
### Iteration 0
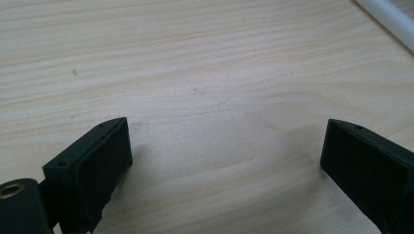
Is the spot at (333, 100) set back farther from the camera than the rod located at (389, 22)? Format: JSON {"answer": false}

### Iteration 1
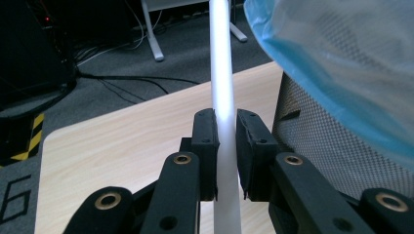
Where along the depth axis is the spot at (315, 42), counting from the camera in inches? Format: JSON {"answer_in": 6.1}
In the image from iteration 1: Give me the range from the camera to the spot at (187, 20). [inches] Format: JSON {"answer_in": 86.4}
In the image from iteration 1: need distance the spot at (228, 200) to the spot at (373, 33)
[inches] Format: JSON {"answer_in": 4.6}
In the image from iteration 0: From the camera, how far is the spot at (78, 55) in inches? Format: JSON {"answer_in": 5.3}
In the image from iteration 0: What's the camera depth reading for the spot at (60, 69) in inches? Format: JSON {"answer_in": 5.1}
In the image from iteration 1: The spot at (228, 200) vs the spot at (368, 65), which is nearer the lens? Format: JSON {"answer": "spot at (228, 200)"}
